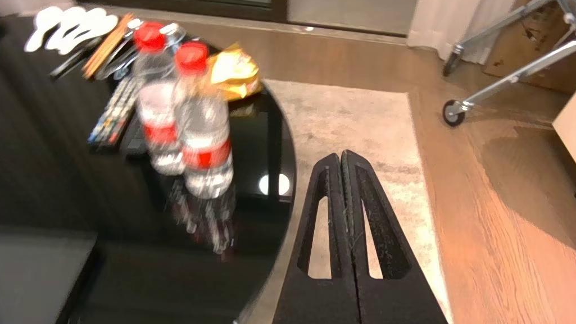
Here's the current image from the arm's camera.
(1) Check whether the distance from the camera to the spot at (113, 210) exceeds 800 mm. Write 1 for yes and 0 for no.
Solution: 0
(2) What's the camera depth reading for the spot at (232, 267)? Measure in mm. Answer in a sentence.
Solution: Its depth is about 452 mm.
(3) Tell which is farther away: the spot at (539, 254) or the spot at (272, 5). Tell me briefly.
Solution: Farther: the spot at (272, 5)
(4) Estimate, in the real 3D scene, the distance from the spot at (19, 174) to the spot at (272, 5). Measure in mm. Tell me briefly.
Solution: roughly 1523 mm
